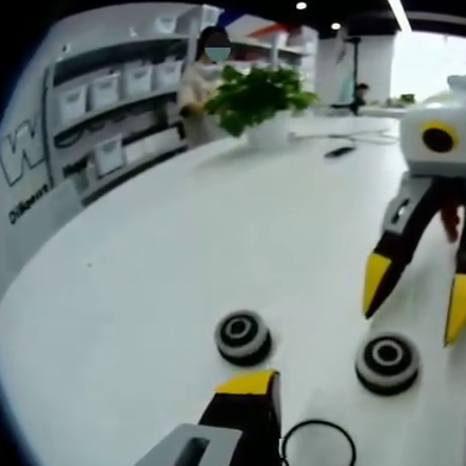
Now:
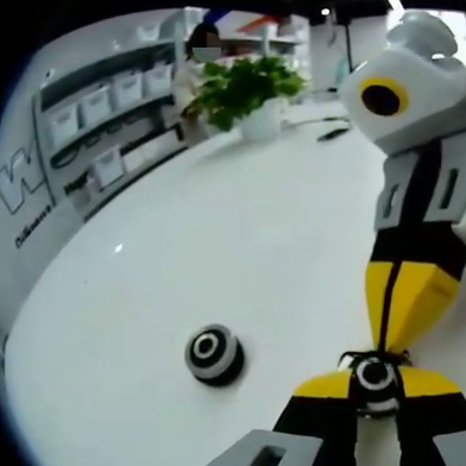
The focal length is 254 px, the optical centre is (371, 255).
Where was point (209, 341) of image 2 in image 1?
[242, 324]
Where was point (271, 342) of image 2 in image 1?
[295, 330]
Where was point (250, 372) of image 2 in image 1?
[276, 355]
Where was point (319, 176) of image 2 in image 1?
[329, 191]
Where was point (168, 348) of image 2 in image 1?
[189, 332]
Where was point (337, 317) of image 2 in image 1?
[353, 312]
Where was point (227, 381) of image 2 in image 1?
[255, 361]
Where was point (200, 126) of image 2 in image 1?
[204, 128]
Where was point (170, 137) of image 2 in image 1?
[172, 134]
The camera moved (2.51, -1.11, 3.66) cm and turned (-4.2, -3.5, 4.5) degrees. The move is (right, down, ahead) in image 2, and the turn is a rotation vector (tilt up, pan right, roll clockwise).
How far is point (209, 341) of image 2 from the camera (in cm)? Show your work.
In image 1: (242, 324)
Lens distortion: too large to triangulate
Estimated depth ≈ 13.5 cm
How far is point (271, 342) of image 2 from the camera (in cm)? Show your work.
In image 1: (295, 330)
Lens distortion: too large to triangulate
Estimated depth ≈ 15.8 cm
